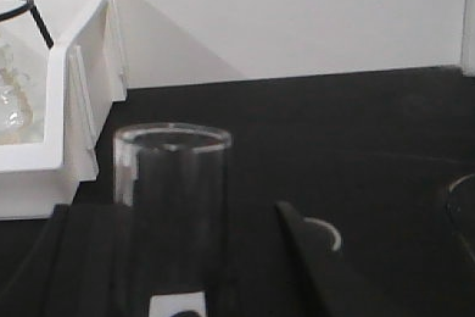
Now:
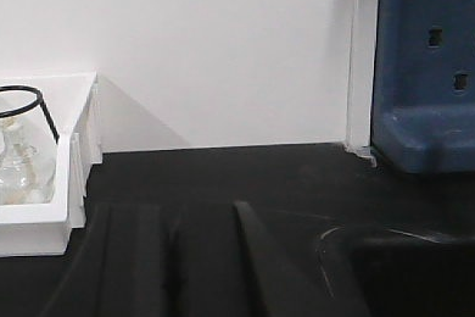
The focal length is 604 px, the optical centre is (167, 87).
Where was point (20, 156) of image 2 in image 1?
[8, 85]
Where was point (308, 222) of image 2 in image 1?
[425, 169]
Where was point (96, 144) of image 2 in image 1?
[117, 75]
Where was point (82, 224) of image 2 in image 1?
[93, 177]
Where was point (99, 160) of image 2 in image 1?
[121, 96]
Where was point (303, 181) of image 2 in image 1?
[408, 114]
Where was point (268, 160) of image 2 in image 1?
[352, 90]
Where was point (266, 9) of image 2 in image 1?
out of view
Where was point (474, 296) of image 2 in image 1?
out of view
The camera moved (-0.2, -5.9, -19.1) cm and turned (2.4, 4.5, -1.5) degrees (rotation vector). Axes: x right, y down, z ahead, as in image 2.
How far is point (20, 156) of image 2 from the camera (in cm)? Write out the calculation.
In image 1: (8, 85)
Lens distortion: small
Corrected for the turn = (8, 85) rotated by (-2.4, -4.5, 1.5) degrees = (-44, 106)
Parallax in x = -44 − 20 = -64 px
Pixels from centre = -44 − 167 = -211 px
Depth = (focal length × move right − pixels from centre × move ahead) / parallax = (604 × (-0.2) − (-211) × (-19.1)) / (-64) = (-120.8 − 4030.1) / (-64) = -4150.9 / (-64) = 64.9 cm
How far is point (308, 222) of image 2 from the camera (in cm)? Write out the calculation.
In image 1: (425, 169)
Lens distortion: small
Corrected for the turn = (425, 169) rotated by (-2.4, -4.5, 1.5) degrees = (370, 198)
Parallax in x = 370 − 308 = 62 px
Pixels from centre = 370 − 167 = 203 px
Depth = (focal length × move right − pixels from centre × move ahead) / parallax = (604 × (-0.2) − 203 × (-19.1)) / 62 = (-120.8 − (-3877.3)) / 62 = 3756.5 / 62 = 60.6 cm
